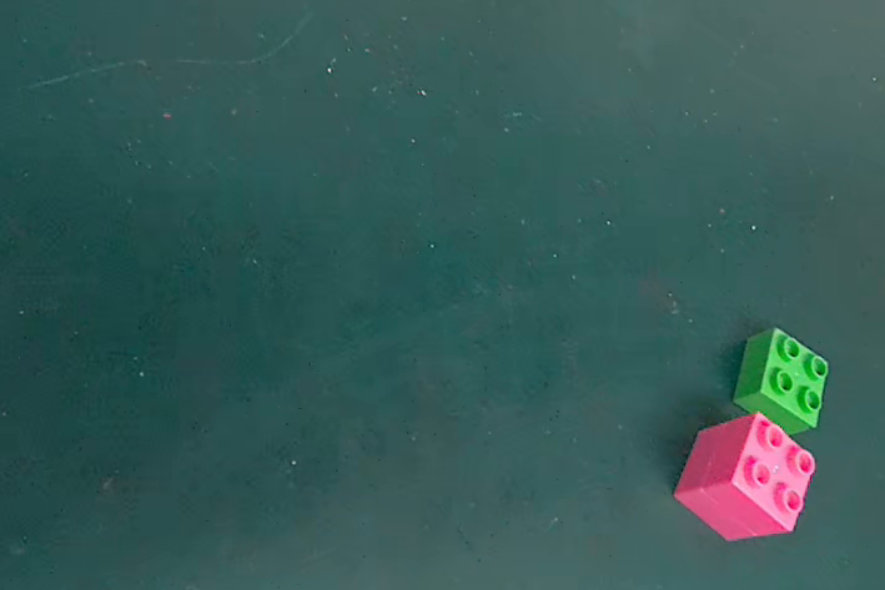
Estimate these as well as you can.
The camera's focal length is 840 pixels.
1. whats closer to the camera the green brick at (782, 377) or the pink brick at (747, 475)
[1] the green brick
[2] the pink brick
2
2. How wide should I open the fingers to get around the pink brick at (747, 475)?
[1] 2.3 centimeters
[2] 4.5 centimeters
2
